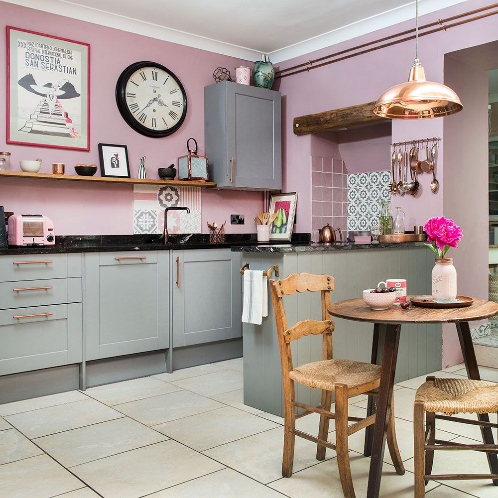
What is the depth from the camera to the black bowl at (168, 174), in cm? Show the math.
Opposite edges: (157, 173), (176, 173)
Actual size across the line of sight ≈ 15.7 cm
Size in pixels = 176 − 157 = 19 px
Focal length ≈ 550 px
Depth = focal length × actual size ÷ size in pixels = 550 × 15.7 ÷ 19 = 454.5 cm
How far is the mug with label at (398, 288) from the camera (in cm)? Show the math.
Opposite edges: (395, 278), (395, 305)
Actual size across the line of sight ≈ 11.7 cm
Size in pixels = 305 − 278 = 27 px
Depth = focal length × actual size ÷ size in pixels = 550 × 11.7 ÷ 27 = 238.3 cm
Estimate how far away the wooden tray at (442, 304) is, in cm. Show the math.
Opposite edges: (410, 301), (473, 302)
Actual size across the line of sight ≈ 26.1 cm
Size in pixels = √((473 − 410)² + (302 − 301)²) = 63 px
Depth = focal length × actual size ÷ size in pixels = 550 × 26.1 ÷ 63 = 227.9 cm
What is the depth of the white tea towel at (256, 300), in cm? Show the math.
Opposite edges: (256, 270), (254, 324)
Actual size across the line of sight ≈ 30.8 cm
Size in pixels = √((256 − 254)² + (324 − 270)²) = 54 px
Depth = focal length × actual size ÷ size in pixels = 550 × 30.8 ÷ 54 = 313.7 cm
